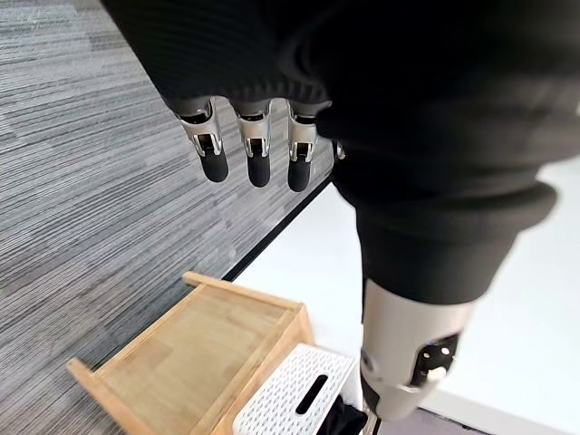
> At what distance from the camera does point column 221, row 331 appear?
19.6 inches
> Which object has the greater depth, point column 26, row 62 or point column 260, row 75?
point column 26, row 62
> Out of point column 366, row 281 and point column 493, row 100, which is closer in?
point column 493, row 100
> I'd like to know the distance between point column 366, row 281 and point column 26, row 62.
24.1 inches
